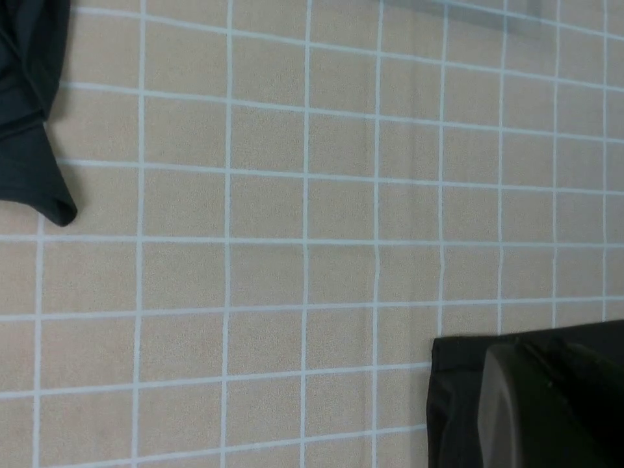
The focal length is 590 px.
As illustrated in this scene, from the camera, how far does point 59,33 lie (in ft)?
1.002

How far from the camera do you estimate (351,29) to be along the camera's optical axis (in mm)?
372

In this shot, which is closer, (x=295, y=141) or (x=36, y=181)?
(x=36, y=181)

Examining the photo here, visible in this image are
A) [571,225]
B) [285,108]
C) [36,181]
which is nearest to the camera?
[36,181]

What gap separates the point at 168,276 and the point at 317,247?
9.0cm

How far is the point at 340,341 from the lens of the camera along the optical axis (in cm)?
35.9

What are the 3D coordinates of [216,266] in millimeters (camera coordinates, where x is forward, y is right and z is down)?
(334, -55, 19)

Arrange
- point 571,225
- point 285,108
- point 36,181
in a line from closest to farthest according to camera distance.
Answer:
point 36,181, point 285,108, point 571,225

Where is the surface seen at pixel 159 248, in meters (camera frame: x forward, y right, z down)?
(0.324, -0.084, 0.008)

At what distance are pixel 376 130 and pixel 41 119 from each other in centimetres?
19.3

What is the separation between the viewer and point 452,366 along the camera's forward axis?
1.255ft

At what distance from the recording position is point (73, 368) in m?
0.305

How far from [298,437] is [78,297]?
14.9 cm

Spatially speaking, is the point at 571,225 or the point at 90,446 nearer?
the point at 90,446

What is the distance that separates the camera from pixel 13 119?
0.292 meters

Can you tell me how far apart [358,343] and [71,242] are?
176mm

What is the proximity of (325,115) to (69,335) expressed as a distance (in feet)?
0.631

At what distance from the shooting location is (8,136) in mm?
290

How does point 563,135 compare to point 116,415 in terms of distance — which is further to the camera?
point 563,135

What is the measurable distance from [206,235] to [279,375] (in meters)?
0.093

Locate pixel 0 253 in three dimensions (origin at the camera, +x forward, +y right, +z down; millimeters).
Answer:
(296, -156, 10)

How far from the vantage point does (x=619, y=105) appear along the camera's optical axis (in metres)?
0.449

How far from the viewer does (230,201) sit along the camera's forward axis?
13.34 inches
